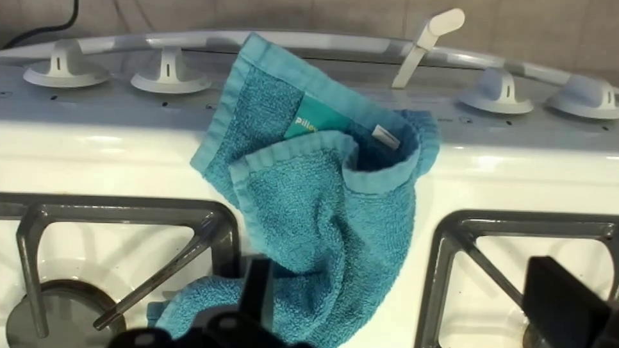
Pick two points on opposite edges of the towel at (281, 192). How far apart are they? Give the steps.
True span ≈ 13.7 cm
Edge pixels: (195, 154), (407, 250)
Span in the image = sqrt((407 - 195)^2 + (250 - 154)^2) = 233 px
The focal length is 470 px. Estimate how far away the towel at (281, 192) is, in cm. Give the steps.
Depth = focal length * true span / span in the image = 470 * 13.7 / 233 = 27.6 cm
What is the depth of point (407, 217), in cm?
27.5
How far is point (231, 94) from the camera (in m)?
0.264
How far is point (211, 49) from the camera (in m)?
0.424
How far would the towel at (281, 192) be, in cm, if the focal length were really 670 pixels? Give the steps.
Depth = focal length * true span / span in the image = 670 * 13.7 / 233 = 39.4 cm
